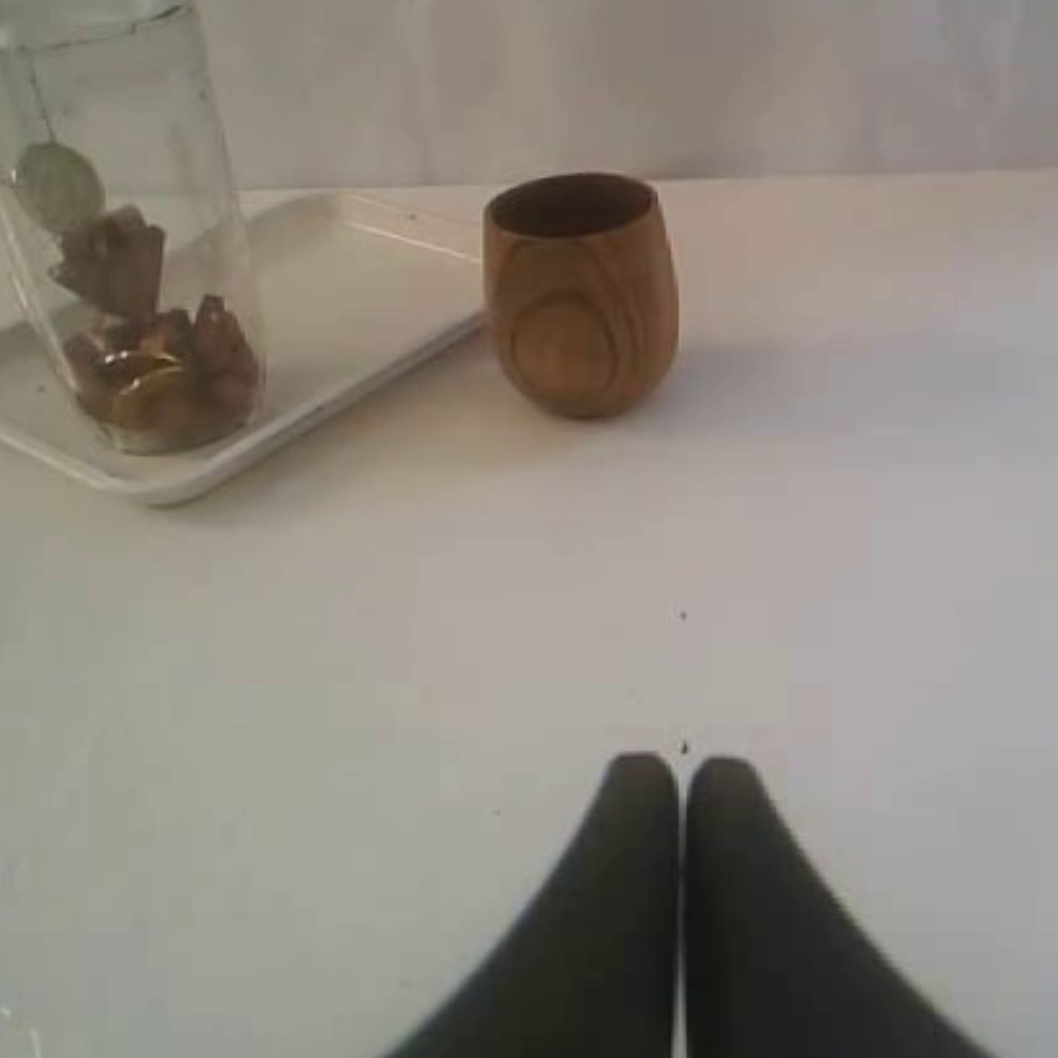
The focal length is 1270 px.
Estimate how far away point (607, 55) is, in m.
0.652
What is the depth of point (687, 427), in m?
0.474
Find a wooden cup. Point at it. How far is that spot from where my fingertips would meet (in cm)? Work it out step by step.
Where the fingertips would meet: pixel (679, 905), depth ≈ 12.0 cm
Wooden cup: pixel (581, 279), depth ≈ 44.0 cm
Forward = object depth − fingertip depth = 44.0 − 12.0 = 32.0 cm
Right of the fingertips ≈ -2.9 cm
Down from the fingertips ≈ -12.6 cm
Distance = √(forward² + right² + down²) = √(32.0² + (-2.9)² + (-12.6)²) = 34.5 cm
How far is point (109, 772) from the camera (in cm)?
34.3
